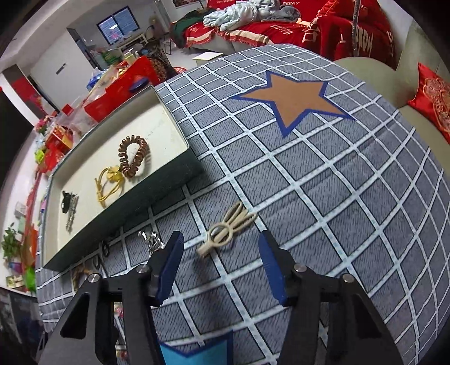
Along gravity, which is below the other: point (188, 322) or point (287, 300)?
point (188, 322)

